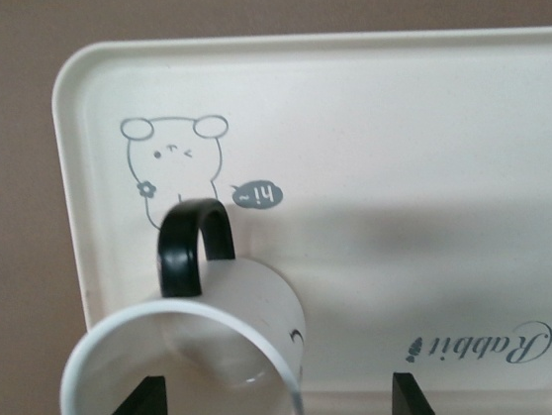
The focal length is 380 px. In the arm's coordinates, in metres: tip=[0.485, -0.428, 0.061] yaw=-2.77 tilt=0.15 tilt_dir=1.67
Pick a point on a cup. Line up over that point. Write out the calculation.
Cup: at (199, 382)
Going straight down, the gripper lands at: (281, 383)
Offset right in the image ≈ -0.055 m
Offset up in the image ≈ -0.037 m
Image right, in the arm's axes = (cos(yaw), sin(yaw)) = (cos(-2.77), sin(-2.77)) = (-0.932, -0.363)
Image up, in the arm's axes = (-sin(yaw), cos(yaw)) = (0.363, -0.932)
Move = offset right × image right + offset up × image up = -0.055 × (-0.932, -0.363) + (-0.037) × (0.363, -0.932) = (0.038, 0.054) m
Goal = tip + move = (0.485, -0.428) + (0.038, 0.054) = (0.523, -0.374) m
Distance to move = √(0.038² + 0.054²) = 0.066 m
Lined up before moving (within 0.02 m)? 0.066 ≥ 0.02, so no
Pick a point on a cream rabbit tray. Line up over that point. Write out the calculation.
Cream rabbit tray: at (432, 145)
Going straight down, the gripper lands at: (281, 383)
Offset right in the image ≈ 0.078 m
Offset up in the image ≈ 0.098 m
Image right, in the arm's axes = (cos(yaw), sin(yaw)) = (cos(-2.77), sin(-2.77)) = (-0.932, -0.363)
Image up, in the arm's axes = (-sin(yaw), cos(yaw)) = (0.363, -0.932)
Move = offset right × image right + offset up × image up = 0.078 × (-0.932, -0.363) + 0.098 × (0.363, -0.932) = (-0.037, -0.120) m
Goal = tip + move = (0.485, -0.428) + (-0.037, -0.120) = (0.448, -0.548) m
Distance to move = √((-0.037)² + (-0.120)²) = 0.126 m
Lined up before moving (within 0.02 m)? 0.126 ≥ 0.02, so no
